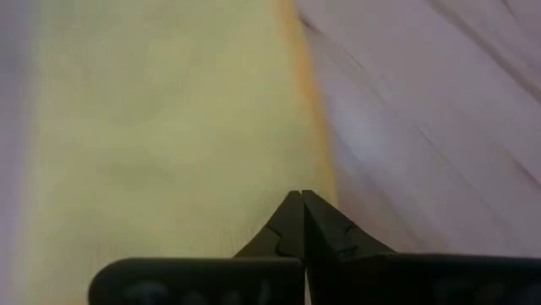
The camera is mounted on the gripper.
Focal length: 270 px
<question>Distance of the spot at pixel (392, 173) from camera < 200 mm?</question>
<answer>Yes</answer>
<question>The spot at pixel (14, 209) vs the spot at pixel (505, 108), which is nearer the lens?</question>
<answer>spot at pixel (505, 108)</answer>
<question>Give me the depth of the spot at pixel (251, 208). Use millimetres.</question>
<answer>123</answer>
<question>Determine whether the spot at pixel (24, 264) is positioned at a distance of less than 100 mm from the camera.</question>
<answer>No</answer>
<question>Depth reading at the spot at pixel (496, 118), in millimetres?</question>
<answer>116</answer>
